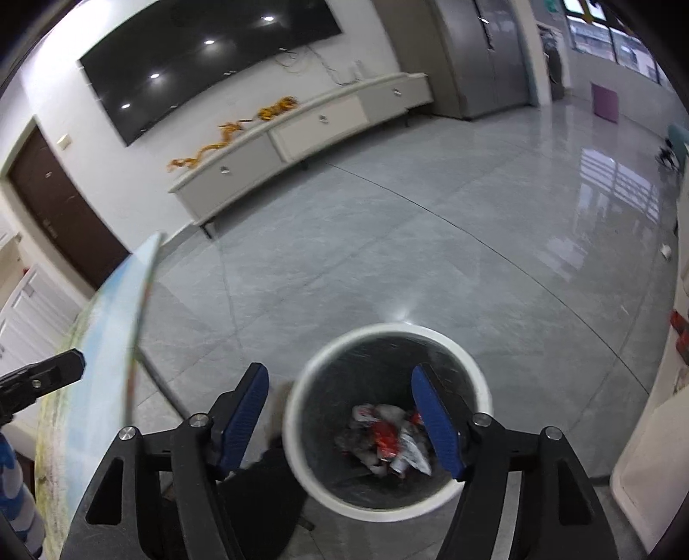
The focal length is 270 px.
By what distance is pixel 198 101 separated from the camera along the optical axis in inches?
43.32

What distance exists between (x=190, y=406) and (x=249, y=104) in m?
1.685

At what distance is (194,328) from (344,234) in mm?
713

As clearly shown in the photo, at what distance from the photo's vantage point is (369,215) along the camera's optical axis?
3.295 ft

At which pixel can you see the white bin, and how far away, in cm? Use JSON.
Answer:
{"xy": [478, 387], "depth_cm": 26.9}

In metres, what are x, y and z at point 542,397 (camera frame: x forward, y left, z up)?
(0.427, -0.443, -0.214)

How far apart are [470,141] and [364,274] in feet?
3.642

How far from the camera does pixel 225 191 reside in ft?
4.342

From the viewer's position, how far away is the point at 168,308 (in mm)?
1154

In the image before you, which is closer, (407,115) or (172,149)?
(172,149)

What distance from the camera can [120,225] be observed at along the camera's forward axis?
1315mm

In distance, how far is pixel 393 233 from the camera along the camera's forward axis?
89.5 centimetres

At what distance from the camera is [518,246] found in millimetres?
678

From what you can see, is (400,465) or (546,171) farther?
(546,171)

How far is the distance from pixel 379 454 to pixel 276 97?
188.5cm

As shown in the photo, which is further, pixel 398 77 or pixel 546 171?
pixel 398 77

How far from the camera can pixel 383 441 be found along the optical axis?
373 millimetres

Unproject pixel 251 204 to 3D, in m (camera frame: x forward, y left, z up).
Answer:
(1.507, 0.552, 0.591)
